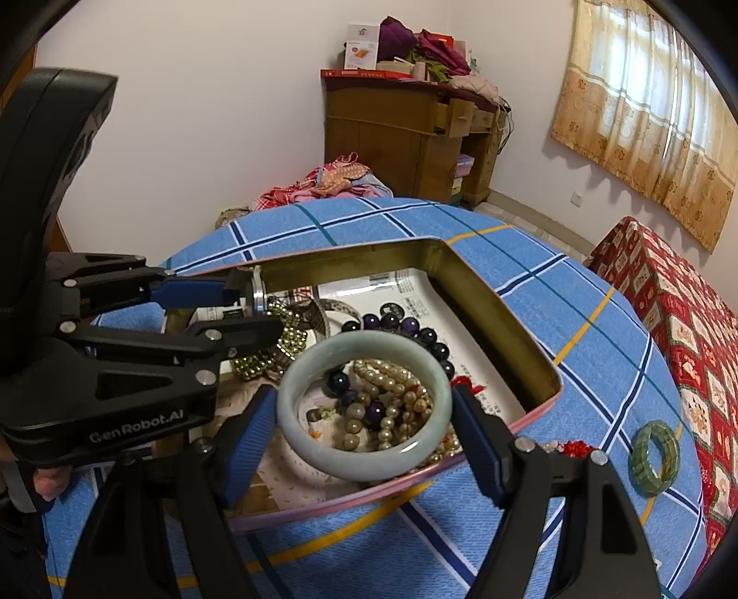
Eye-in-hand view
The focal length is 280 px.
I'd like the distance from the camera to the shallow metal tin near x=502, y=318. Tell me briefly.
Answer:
16.1 centimetres or so.
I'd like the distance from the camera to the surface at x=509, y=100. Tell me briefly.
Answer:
133.2 centimetres or so.
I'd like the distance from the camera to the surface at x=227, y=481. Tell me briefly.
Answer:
6.2 centimetres or so.
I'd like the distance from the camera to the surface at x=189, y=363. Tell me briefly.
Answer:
8.7 centimetres or so.
